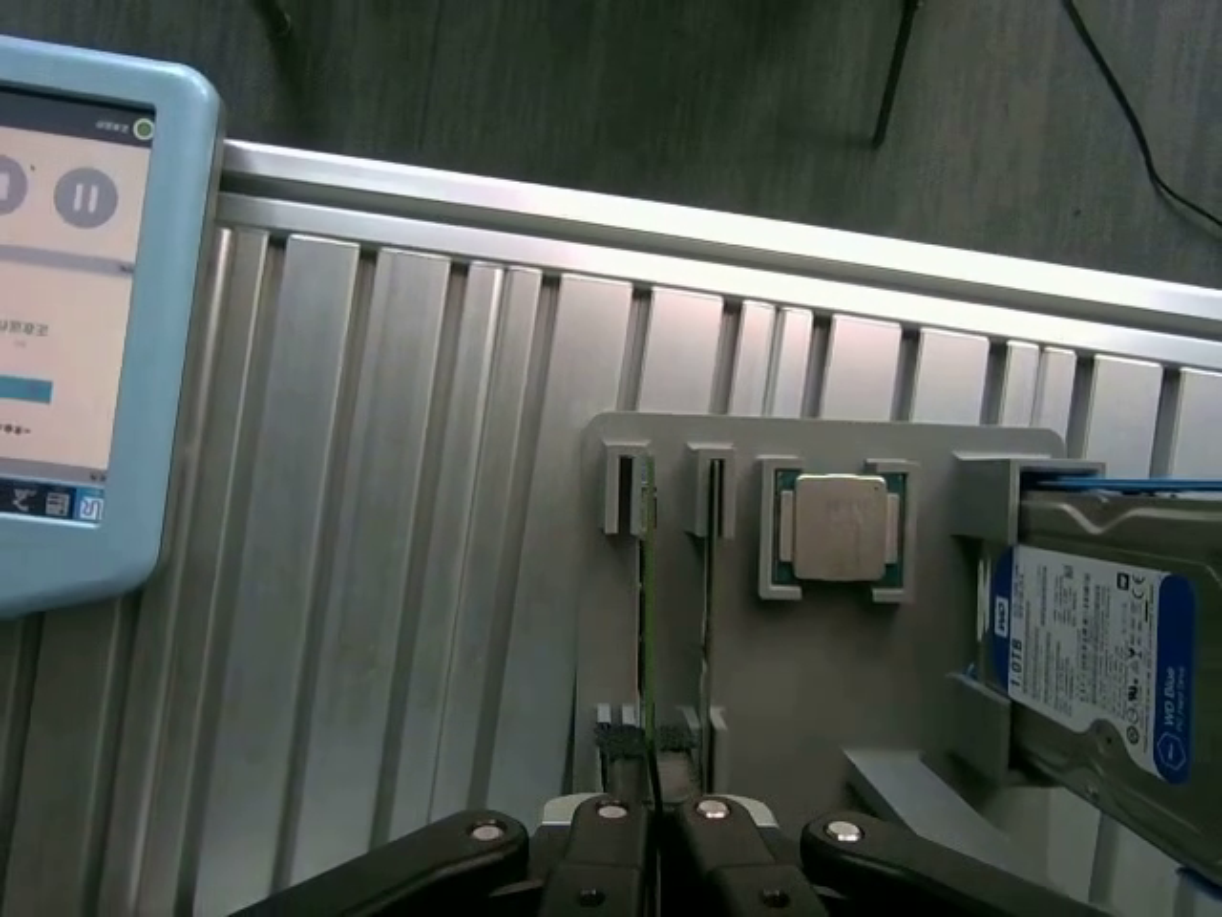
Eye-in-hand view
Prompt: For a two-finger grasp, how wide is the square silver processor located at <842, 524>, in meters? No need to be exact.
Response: 0.04 m, roughly.

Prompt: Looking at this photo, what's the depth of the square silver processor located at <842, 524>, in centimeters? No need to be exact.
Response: 31 cm or so.

